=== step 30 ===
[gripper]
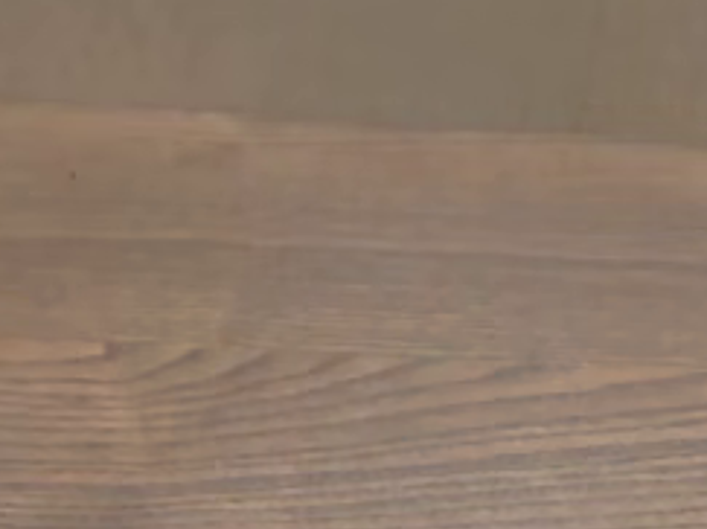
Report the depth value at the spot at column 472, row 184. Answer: 0.549 m.
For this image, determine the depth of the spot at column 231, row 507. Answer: 0.329 m.
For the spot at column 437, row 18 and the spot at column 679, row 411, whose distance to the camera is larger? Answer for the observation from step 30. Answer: The spot at column 437, row 18.
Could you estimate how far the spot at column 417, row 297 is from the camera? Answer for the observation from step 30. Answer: 0.445 m.
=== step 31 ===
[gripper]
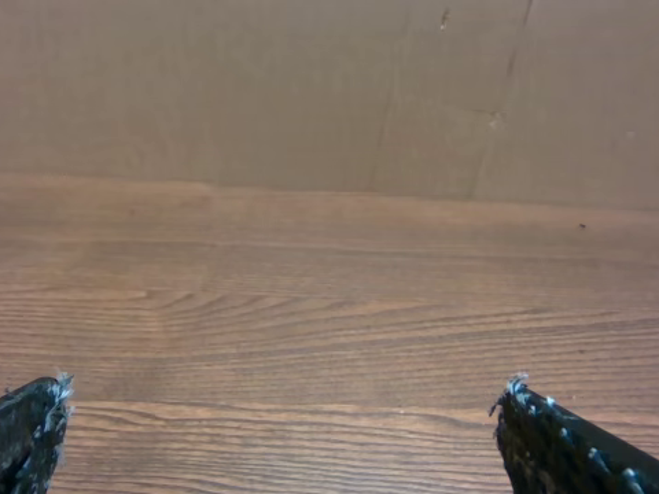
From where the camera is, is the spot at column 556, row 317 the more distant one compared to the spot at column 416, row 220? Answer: Nope.
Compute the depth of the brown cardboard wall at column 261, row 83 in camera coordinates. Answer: 0.545 m.
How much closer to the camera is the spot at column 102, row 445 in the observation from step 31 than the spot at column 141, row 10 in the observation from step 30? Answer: 0.331 m.
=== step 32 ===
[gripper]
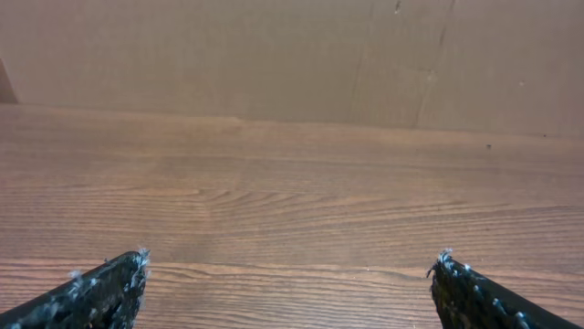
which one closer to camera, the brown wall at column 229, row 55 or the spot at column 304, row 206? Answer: The spot at column 304, row 206.
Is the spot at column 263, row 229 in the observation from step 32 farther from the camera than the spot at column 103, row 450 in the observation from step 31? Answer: Yep.
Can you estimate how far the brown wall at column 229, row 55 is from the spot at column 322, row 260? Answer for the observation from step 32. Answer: 0.414 m.
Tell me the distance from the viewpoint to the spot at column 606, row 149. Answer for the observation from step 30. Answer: 0.606 m.
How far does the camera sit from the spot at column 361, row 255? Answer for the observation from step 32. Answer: 0.321 m.
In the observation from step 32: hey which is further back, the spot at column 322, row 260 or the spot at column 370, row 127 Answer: The spot at column 370, row 127.
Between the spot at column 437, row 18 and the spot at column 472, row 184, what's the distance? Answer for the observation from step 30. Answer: 0.112 m.
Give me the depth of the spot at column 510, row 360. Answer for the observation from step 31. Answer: 0.370 m.
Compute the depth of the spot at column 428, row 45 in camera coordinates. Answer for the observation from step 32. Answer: 0.553 m.
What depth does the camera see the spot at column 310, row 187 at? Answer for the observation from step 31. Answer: 0.623 m.
